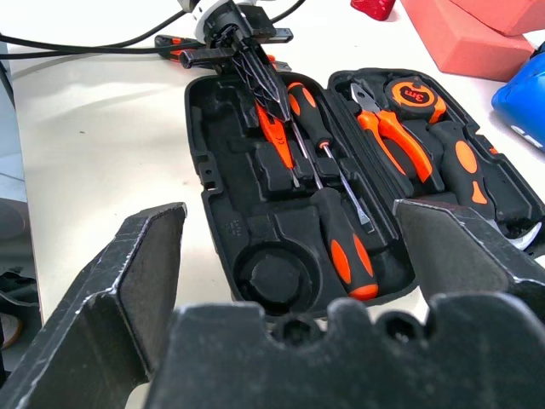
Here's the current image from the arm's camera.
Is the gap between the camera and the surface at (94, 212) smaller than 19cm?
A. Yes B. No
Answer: B. No
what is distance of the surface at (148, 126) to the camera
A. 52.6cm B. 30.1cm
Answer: B. 30.1cm
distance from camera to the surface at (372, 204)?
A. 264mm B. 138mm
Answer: A. 264mm
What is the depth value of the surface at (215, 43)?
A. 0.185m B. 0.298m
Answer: B. 0.298m
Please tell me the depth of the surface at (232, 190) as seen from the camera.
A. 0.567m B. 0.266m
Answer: B. 0.266m
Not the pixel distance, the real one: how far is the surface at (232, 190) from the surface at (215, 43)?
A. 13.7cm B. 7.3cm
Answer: A. 13.7cm
